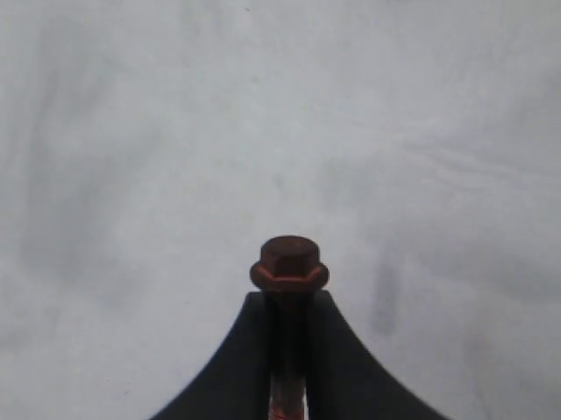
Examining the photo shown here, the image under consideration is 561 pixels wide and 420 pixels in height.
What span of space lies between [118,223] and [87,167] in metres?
0.032

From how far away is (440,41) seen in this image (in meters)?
0.171

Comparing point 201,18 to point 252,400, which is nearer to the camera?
point 252,400

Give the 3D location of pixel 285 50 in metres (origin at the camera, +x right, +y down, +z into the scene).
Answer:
(0.000, -0.061, 0.186)

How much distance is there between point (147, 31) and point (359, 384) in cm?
18.3

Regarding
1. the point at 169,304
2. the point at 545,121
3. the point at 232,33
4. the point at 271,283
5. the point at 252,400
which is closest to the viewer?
the point at 252,400

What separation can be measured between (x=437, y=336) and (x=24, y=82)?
233mm

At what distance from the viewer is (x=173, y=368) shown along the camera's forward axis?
21.7cm

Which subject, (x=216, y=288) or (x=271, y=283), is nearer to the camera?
(x=271, y=283)

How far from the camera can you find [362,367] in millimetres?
79

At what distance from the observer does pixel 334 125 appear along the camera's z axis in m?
0.186

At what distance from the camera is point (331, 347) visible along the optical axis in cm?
8.5

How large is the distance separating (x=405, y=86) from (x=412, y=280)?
0.082m

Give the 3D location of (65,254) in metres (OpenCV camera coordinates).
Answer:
(-0.115, 0.033, 0.226)

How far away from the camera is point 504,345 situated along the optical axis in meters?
0.179

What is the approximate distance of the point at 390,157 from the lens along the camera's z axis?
0.182m

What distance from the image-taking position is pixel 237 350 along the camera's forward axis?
85 millimetres
